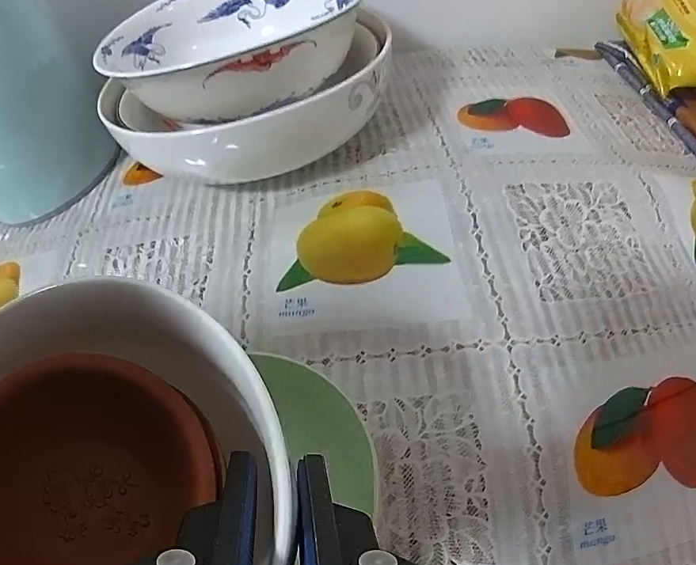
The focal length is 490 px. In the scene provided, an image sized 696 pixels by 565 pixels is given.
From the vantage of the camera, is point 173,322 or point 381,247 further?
point 381,247

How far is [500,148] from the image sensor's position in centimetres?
29.9

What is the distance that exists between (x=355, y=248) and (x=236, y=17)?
228mm

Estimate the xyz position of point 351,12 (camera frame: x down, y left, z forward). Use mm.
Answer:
(-147, -7, 237)

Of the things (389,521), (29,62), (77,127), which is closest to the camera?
(389,521)

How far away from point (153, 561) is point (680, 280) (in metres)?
0.278

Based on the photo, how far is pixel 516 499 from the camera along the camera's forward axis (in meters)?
0.173

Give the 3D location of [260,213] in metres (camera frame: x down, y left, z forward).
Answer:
(-0.041, 0.051, 0.282)

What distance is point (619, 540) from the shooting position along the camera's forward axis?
0.156 metres

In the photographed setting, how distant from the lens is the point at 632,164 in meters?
0.286

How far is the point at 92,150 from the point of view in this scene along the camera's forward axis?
0.325 metres

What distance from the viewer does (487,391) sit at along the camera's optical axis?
203 mm

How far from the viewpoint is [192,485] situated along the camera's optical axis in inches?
4.14

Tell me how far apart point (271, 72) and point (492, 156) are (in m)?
0.144

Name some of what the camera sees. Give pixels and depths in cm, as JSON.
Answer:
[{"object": "brown clay dish", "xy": [77, 477], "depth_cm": 11.1}, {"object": "fruit-print tablecloth", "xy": [504, 295], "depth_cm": 23.1}, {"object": "pale green plate", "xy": [330, 430], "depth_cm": 16.0}]

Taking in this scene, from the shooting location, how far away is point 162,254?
0.272m

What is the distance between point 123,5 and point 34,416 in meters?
0.369

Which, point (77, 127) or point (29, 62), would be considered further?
point (77, 127)
